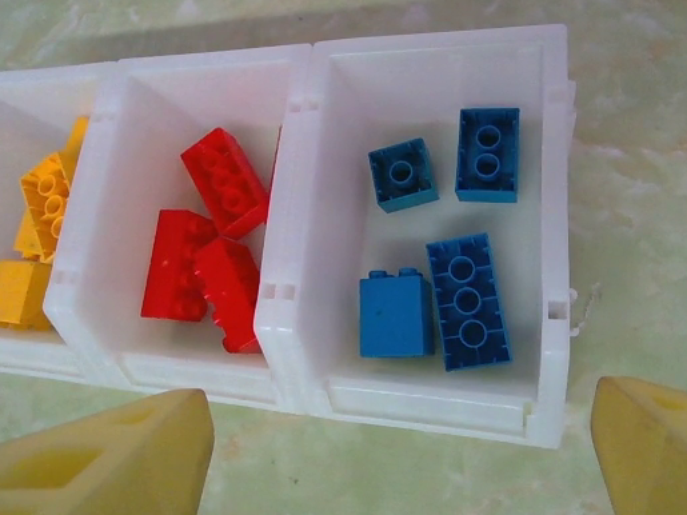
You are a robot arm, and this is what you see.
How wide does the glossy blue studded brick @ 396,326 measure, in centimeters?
I'd estimate 3.5 cm.
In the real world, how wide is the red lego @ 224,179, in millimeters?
I'd say 35 mm.
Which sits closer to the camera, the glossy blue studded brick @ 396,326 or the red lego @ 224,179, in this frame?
The glossy blue studded brick is the nearer one.
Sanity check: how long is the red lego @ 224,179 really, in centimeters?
I'd say 6.7 cm.
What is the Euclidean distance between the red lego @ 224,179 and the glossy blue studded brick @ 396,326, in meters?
I get 0.146 m.
